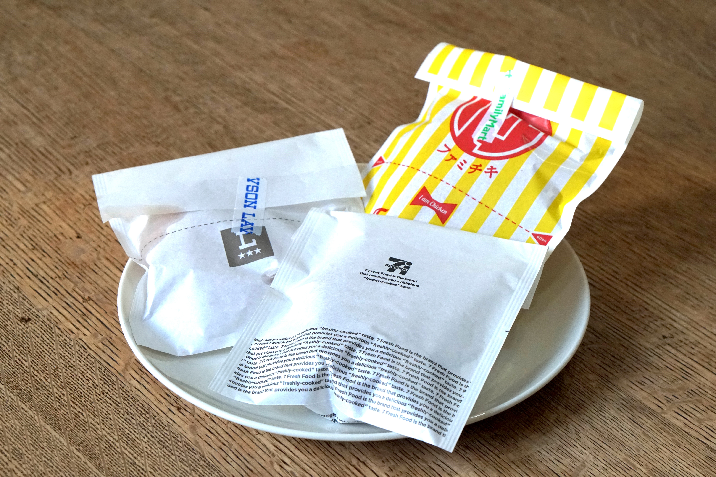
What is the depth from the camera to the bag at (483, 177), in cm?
93.2
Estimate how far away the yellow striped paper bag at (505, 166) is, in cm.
93.2
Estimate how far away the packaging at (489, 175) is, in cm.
93.2
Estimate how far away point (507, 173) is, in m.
0.91
